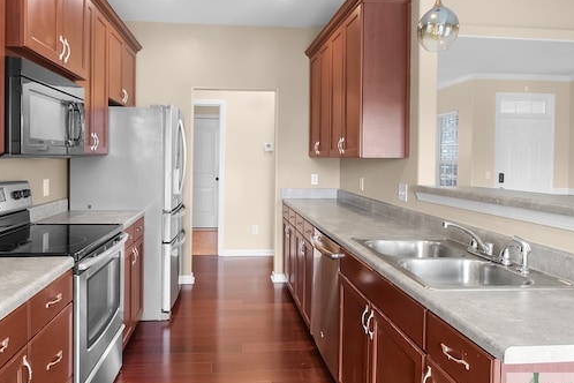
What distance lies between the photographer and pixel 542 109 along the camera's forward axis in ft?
18.2

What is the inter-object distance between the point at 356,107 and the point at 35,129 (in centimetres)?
198

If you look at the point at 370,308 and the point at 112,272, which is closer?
the point at 370,308

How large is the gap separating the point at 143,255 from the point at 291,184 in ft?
5.74

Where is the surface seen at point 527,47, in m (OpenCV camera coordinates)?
(2.30, -1.38, 4.04)

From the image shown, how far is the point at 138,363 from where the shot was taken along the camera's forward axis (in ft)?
8.64

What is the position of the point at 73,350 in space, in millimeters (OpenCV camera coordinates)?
(-946, 700, 1756)

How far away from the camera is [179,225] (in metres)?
3.74

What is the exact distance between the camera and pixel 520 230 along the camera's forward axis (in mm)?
1819

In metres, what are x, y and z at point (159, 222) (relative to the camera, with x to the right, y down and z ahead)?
(-1.03, 0.25, 3.23)

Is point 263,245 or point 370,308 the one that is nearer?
point 370,308

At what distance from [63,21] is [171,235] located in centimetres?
190

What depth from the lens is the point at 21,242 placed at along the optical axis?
1.89m

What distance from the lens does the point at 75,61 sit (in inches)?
82.8

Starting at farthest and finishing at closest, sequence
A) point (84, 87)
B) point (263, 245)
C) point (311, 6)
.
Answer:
point (263, 245) > point (311, 6) > point (84, 87)

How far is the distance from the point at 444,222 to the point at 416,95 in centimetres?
90

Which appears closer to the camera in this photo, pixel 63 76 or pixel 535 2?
pixel 63 76

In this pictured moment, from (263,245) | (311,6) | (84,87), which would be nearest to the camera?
(84,87)

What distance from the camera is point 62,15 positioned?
6.21ft

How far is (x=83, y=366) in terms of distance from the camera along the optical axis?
1852 millimetres

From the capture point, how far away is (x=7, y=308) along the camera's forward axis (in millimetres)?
1148

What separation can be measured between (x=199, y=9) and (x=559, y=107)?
4776mm

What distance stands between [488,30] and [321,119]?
4.91 ft
